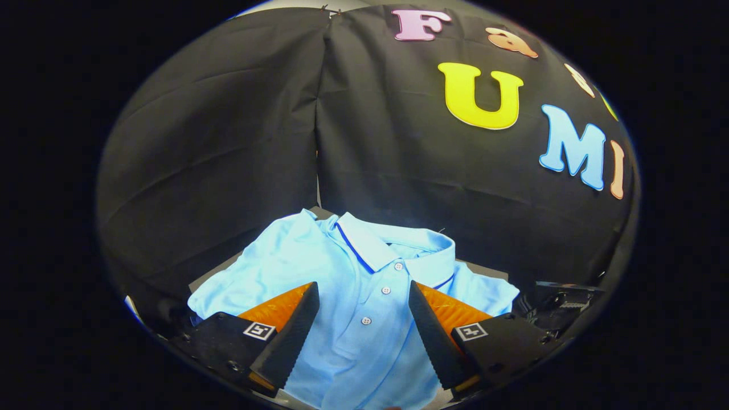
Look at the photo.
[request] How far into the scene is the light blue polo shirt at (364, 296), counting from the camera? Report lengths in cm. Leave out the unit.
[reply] 17.9
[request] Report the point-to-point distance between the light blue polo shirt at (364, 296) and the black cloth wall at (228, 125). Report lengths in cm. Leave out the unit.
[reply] 64.2
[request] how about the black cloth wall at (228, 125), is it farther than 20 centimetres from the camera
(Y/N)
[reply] Y
